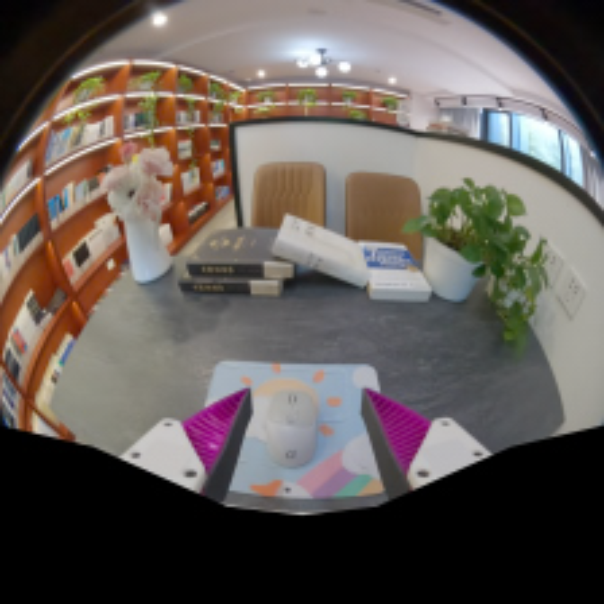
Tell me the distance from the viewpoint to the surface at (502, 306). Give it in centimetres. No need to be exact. 39 cm from the camera.
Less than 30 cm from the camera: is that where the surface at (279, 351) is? Nope.
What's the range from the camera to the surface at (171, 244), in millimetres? Looks like 2189 mm.
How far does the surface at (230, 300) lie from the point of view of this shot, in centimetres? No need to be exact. It's roughly 48 cm from the lens.
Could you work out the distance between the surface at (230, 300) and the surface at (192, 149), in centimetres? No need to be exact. They're about 289 cm apart.
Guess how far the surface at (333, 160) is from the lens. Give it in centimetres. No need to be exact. Estimated at 121 cm.
